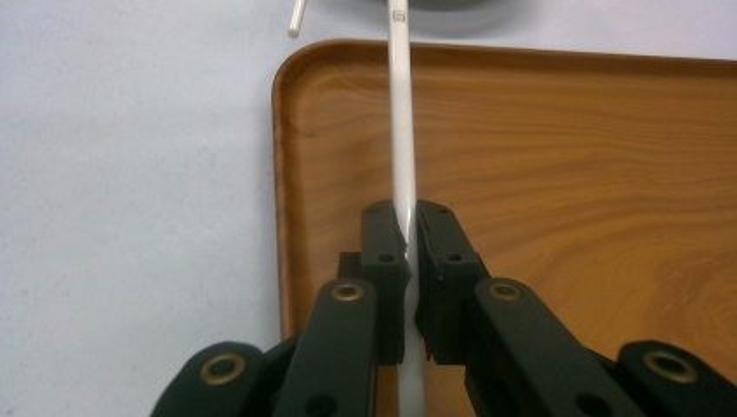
Could you figure out which of the tabletop at [131, 174] and the tray at [564, 174] is farther away?
Answer: tray
Which one is closer up, pixel [108, 367] or pixel [626, 139]?
Answer: pixel [108, 367]
Which is nearer in depth, pixel [701, 185] or the chopstick at [400, 131]?
Answer: chopstick at [400, 131]
The tabletop at [131, 174] from the tray at [564, 174], distance (cm)? A rough figure will do. Number only.
Answer: 17
closest to cam between pixel [701, 132] and pixel [482, 218]?
Answer: pixel [482, 218]
